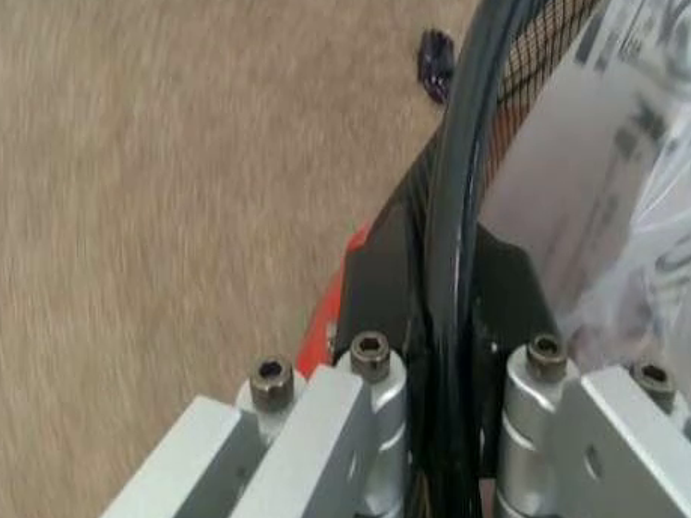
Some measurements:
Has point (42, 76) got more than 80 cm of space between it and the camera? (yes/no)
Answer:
No.
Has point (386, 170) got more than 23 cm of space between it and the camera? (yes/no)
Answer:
Yes.
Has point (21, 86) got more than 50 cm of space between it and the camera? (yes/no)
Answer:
No.
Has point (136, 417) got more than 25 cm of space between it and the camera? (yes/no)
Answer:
Yes.
